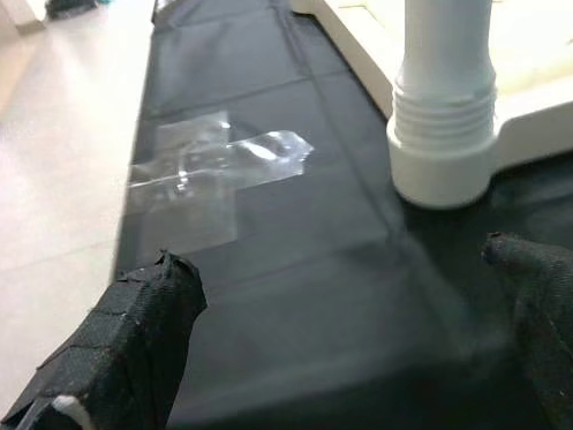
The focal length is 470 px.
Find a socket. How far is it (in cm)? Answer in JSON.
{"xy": [438, 168], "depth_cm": 23.0}
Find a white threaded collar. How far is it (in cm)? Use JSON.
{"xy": [438, 110], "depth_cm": 21.8}
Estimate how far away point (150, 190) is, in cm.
30.3
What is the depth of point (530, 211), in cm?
23.2
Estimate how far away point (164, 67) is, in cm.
45.3
